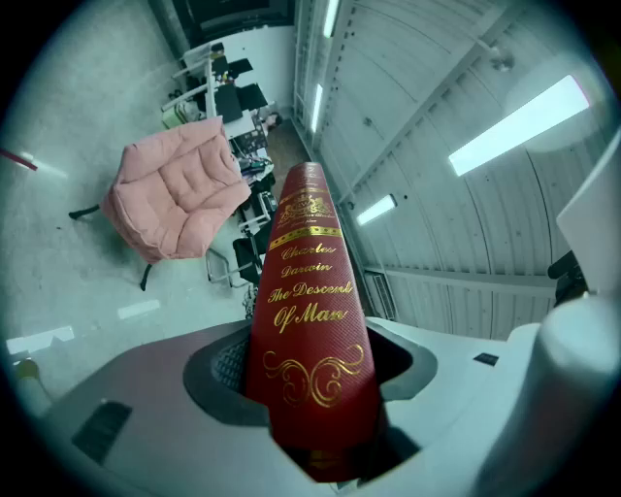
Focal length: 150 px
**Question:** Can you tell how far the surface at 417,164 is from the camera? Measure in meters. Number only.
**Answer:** 1.4

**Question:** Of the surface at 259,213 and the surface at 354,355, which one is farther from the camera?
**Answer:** surface at 259,213

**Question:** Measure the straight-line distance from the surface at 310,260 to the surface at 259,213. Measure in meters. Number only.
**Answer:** 3.3

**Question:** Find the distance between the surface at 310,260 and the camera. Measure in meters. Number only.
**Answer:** 0.1

